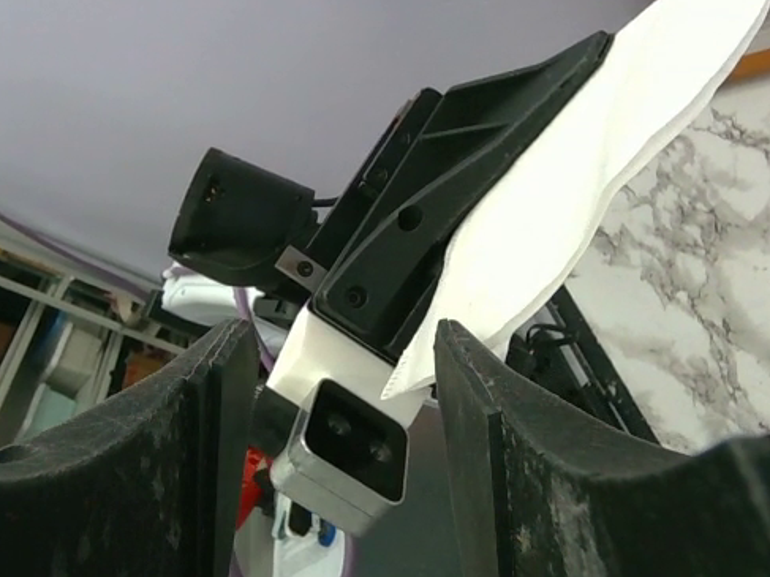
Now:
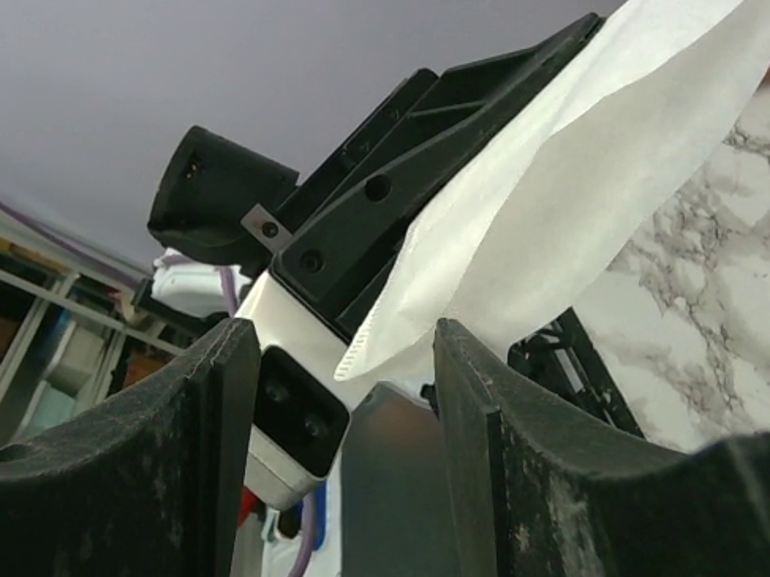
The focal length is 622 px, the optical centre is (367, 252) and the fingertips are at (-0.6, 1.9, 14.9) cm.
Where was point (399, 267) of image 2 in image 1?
[440, 293]
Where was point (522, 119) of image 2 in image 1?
[545, 140]
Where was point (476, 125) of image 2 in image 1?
[501, 149]
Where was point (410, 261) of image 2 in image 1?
[450, 287]
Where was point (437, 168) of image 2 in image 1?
[466, 193]
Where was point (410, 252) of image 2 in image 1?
[449, 277]
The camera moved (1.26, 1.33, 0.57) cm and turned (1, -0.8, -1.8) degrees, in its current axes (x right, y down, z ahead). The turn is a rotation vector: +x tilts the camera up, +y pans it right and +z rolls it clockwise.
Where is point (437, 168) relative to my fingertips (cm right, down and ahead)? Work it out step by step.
Same point in image 1: (466, 193)
Lens distortion: small
With the camera's turn undone = (466, 193) rotated by (-1, 0.8, 1.8) degrees = (476, 207)
Disparity in x = 476 - 437 = 39 px
Pixels from centre = 476 - 367 = 109 px
Depth = (focal length * move right - pixels from centre * move ahead) / disparity = (622 * 1.26 - 109 * 0.57) / 39 = (783.72 - 62.13) / 39 = 721.59 / 39 = 18.5 cm
Right of the camera = (x - centre x) * depth / focal length = (437 - 367) * 18.5 / 622 = 2.1 cm
Down from the camera = (y - centre y) * depth / focal length = (168 - 252) * 18.5 / 622 = -2.5 cm
From the fingertips = (right, down, depth) - fingertips = (2.1, -2.5, 18.5) - (-0.6, 1.9, 14.9) = (2.7, -4.4, 3.6) cm
Would closing now pinch that exact spot? no
